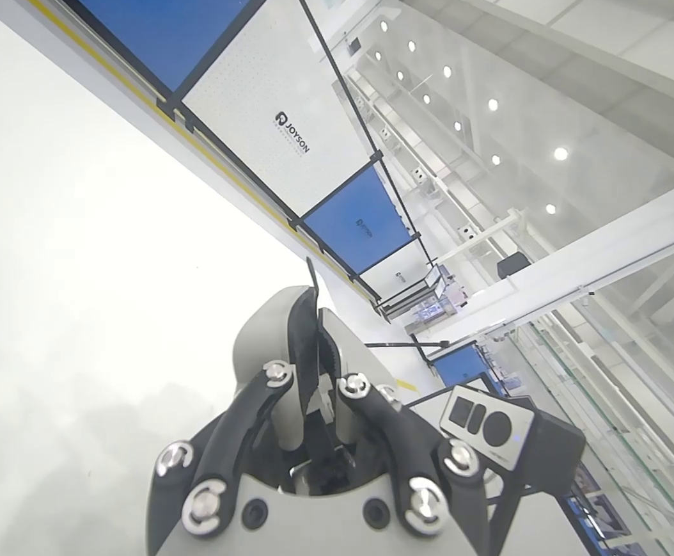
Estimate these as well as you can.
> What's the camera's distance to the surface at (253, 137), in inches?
Depth: 84.6 in.
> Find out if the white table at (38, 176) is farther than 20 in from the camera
no
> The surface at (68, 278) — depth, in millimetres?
The surface at (68, 278) sits about 204 mm away.
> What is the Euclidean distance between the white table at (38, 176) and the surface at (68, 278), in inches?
Just about 4.0 in.
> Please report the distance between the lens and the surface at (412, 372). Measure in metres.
Roughly 3.348 m from the viewpoint.
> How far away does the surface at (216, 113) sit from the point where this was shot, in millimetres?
Close to 1977 mm.
